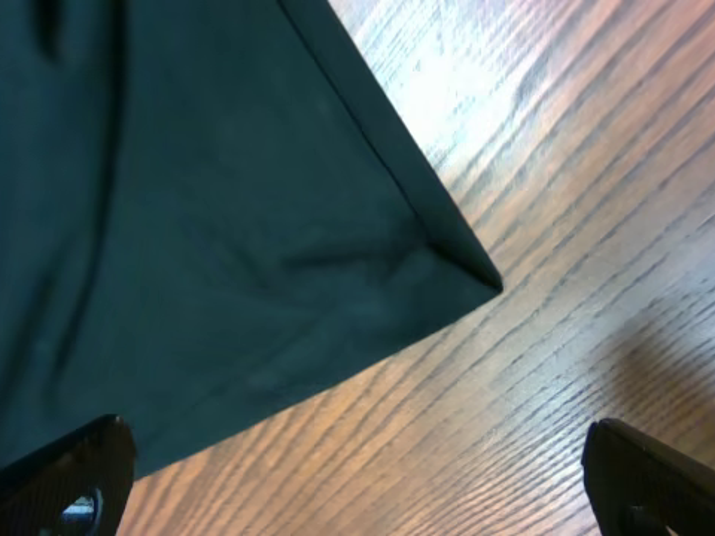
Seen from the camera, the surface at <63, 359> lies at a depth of 30 cm.
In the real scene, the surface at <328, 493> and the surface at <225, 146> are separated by 19 cm, point to point.
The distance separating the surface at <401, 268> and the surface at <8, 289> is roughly 25 cm.
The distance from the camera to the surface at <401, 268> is 21 cm.
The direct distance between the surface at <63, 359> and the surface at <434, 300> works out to 23 cm.
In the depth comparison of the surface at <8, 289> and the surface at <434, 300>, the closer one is the surface at <434, 300>.
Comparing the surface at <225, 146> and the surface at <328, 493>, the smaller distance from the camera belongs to the surface at <225, 146>.
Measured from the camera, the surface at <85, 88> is 24 cm away.
